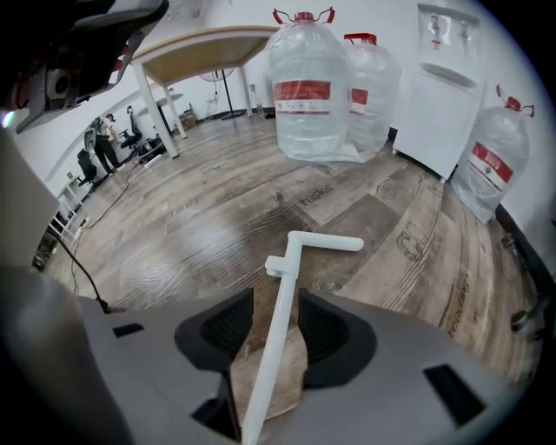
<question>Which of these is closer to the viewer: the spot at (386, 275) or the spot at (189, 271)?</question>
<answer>That would be the spot at (386, 275).</answer>
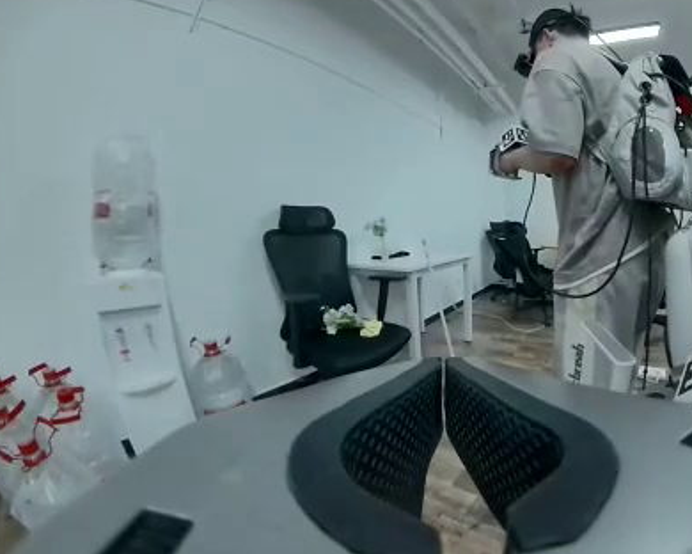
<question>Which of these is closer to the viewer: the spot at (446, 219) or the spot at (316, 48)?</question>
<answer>That would be the spot at (316, 48).</answer>
